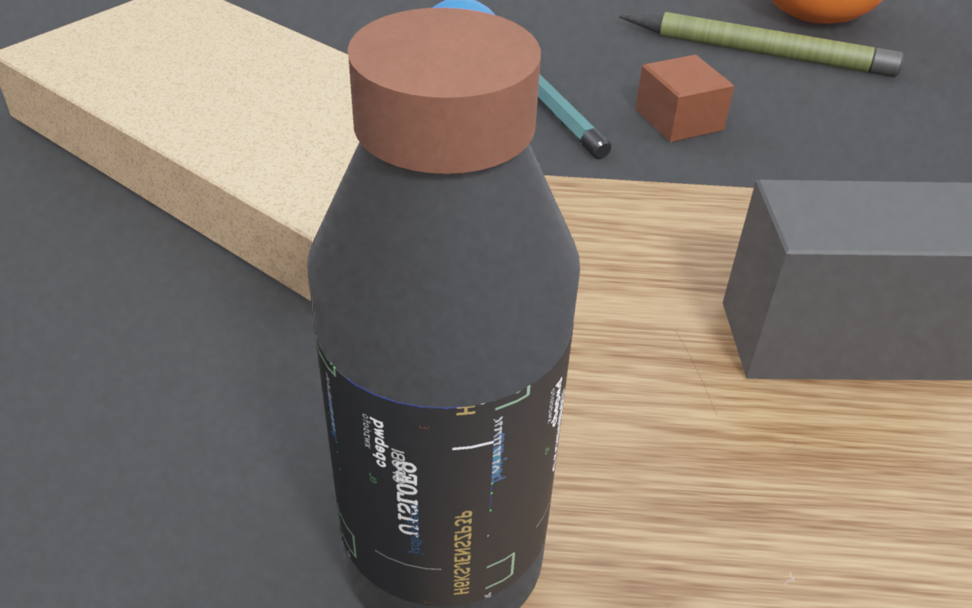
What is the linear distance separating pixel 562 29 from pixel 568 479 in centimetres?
28.0

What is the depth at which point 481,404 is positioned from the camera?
163 millimetres

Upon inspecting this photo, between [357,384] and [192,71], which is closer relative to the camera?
[357,384]

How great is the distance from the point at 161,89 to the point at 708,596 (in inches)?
10.27

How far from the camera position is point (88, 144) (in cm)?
34.6

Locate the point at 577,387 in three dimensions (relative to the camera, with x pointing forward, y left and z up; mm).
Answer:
(277, -27, -25)

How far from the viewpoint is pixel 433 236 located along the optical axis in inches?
5.77

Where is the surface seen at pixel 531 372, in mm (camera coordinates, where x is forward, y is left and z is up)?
(164, -8, -12)

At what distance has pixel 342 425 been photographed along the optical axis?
17.8 centimetres

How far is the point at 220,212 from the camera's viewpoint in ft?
1.012

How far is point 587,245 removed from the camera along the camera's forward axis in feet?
1.078

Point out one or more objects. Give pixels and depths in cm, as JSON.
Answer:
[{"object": "bottle", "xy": [443, 315], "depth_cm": 15.1}, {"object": "block", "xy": [683, 97], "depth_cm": 37.1}]

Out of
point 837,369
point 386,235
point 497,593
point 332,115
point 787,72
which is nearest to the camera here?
point 386,235

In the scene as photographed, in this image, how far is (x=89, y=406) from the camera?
268 mm

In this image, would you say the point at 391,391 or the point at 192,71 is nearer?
the point at 391,391

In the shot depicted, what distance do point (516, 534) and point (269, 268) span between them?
14.8 centimetres

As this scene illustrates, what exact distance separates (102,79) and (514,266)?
0.850 ft

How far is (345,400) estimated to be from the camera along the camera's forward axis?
0.562 feet
